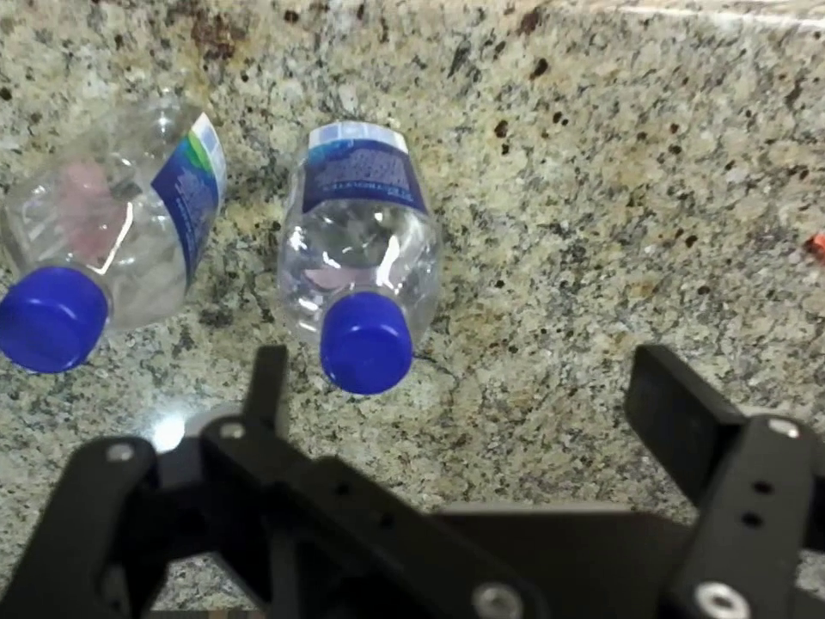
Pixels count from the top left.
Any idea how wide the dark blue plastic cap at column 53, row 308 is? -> Around 3.0 centimeters, I'd say.
